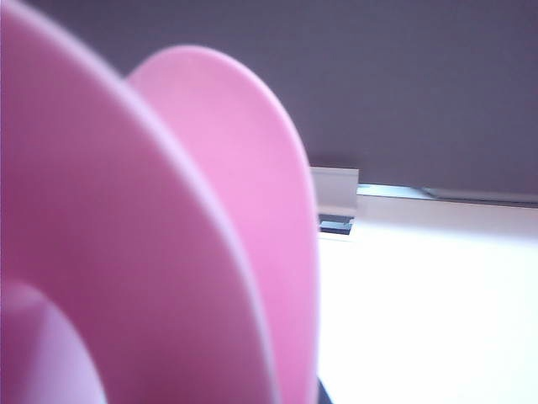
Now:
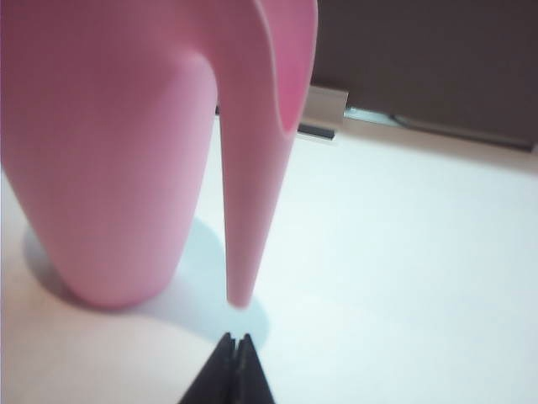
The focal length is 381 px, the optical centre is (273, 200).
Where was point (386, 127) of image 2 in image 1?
[411, 202]
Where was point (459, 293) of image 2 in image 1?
out of view
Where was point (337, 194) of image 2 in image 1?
[375, 340]
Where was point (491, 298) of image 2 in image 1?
out of view
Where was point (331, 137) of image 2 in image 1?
[351, 232]
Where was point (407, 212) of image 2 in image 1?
[486, 362]
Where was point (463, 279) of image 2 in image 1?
out of view
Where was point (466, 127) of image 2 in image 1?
[513, 192]
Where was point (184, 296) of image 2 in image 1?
out of view
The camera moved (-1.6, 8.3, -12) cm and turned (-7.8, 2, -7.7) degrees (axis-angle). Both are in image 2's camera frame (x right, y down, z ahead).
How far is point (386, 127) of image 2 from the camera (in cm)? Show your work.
Match in image 1: (411, 202)
Lens distortion: small
Without the rotation = (411, 202) rotated by (7.8, -2, 7.7) degrees = (399, 168)
Disparity in y = 168 − 127 = 41 px
Pixels from centre = 168 − 200 = -32 px
Depth = (focal length × move down − pixels from centre × move ahead) ÷ disparity = (381 × 8.3 − (-32) × (-12)) ÷ 41 = (3162.3 − 384) ÷ 41 = 2778.3 ÷ 41 = 67.8 cm
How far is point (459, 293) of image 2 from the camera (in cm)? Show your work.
Match in image 1: out of view, so can't triangulate
Depth ≈ 30.4 cm
